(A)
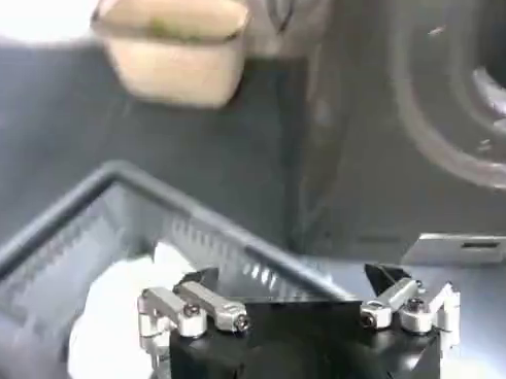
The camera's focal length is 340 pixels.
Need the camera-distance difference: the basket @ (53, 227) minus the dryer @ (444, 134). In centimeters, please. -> 12.4 cm.
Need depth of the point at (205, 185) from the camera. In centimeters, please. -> 80.4 cm.
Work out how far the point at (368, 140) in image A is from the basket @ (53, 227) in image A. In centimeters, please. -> 45.6 cm.
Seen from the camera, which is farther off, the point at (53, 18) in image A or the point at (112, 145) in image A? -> The point at (53, 18) in image A.
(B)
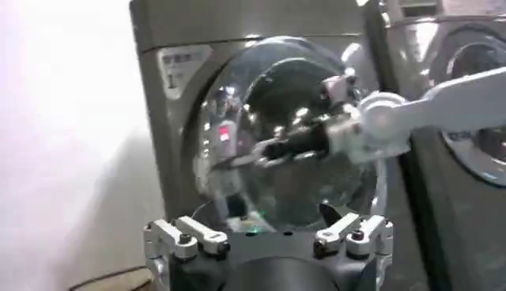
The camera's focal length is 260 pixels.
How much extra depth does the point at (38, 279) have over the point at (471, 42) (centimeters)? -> 19.8 cm.
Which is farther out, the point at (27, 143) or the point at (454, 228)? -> The point at (27, 143).
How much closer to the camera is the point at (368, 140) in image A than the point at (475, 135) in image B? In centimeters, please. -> 45.2 cm.
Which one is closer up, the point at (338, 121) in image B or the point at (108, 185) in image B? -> The point at (338, 121) in image B.
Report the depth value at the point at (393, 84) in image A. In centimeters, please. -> 34.1 cm.
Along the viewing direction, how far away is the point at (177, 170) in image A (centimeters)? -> 83.2 cm.
